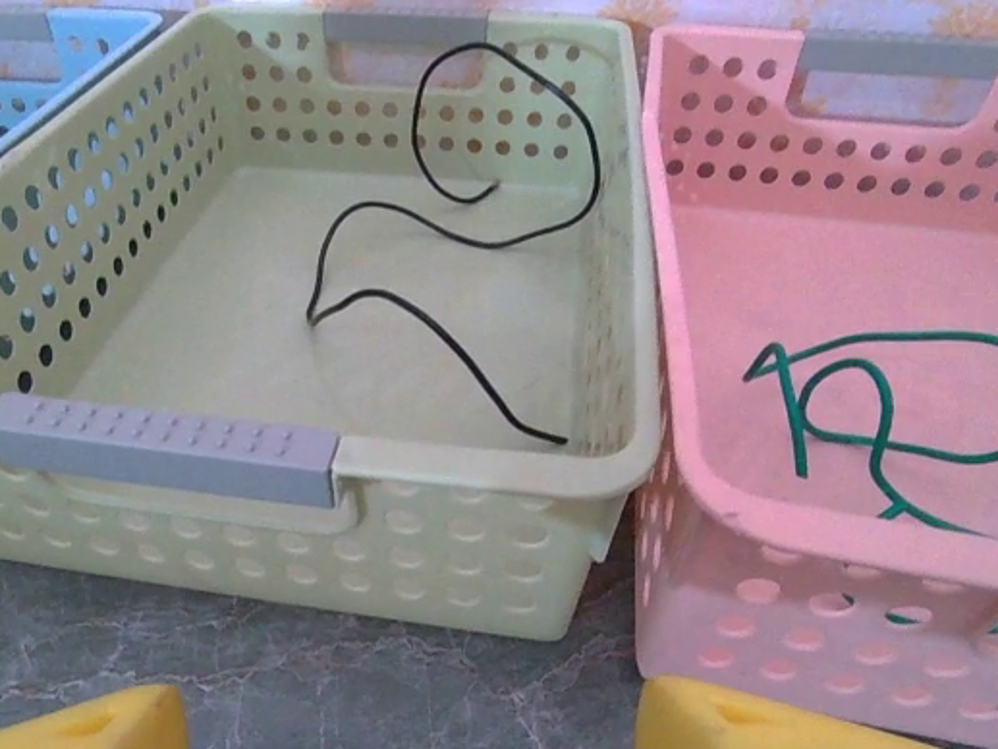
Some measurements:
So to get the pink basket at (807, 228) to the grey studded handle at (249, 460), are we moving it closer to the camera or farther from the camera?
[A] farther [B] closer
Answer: [B]
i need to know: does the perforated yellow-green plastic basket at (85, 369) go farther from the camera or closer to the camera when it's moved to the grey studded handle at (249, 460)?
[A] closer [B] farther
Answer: [A]
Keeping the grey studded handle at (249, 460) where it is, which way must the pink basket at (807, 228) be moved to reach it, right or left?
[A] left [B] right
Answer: [A]
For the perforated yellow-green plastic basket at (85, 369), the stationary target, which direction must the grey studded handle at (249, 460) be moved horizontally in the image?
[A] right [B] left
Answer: [B]
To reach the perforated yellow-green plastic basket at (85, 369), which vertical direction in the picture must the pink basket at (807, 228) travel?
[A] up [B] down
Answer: [B]
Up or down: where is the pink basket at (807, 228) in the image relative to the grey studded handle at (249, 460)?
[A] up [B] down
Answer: [A]
